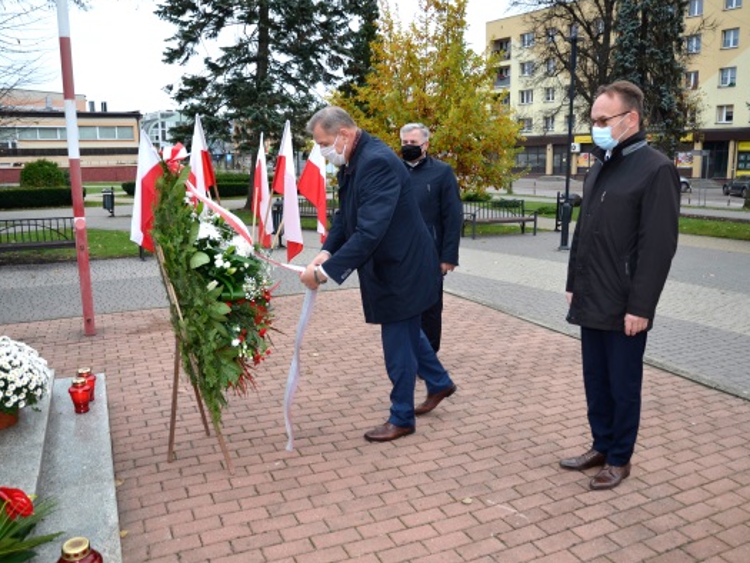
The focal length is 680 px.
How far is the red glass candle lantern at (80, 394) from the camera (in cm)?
472.3
